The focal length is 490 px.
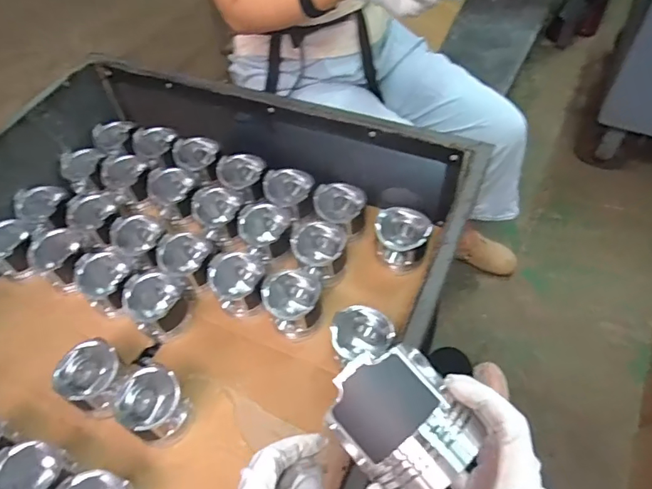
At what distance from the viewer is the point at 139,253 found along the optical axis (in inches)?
30.11

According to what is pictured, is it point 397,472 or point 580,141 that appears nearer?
point 397,472

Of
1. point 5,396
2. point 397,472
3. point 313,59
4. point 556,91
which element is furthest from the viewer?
point 556,91

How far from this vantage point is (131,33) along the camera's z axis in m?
2.268

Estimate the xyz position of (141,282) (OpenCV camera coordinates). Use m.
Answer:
(-0.275, 0.057, 0.721)

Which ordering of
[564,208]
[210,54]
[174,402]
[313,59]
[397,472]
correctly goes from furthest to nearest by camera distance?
[210,54]
[564,208]
[313,59]
[174,402]
[397,472]

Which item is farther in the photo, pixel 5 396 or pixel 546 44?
pixel 546 44

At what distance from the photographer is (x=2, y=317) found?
77.6cm

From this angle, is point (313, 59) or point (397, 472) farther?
point (313, 59)

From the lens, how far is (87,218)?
81.6cm

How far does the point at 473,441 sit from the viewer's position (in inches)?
11.72

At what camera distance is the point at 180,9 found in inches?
88.97

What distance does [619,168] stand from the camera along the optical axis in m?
1.441

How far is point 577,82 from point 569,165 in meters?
0.414

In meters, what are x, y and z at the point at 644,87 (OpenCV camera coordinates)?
(0.820, -0.403, 1.263)

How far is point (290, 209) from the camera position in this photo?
0.806 meters

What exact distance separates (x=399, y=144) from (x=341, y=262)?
0.655ft

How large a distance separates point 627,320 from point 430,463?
3.890 ft

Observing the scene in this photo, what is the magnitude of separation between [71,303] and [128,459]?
0.940ft

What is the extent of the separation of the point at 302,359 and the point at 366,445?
41.9 cm

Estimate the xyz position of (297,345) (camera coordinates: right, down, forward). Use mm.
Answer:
(-42, 152, 725)

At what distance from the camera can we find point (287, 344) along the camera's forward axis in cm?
73.0

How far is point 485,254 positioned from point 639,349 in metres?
0.435
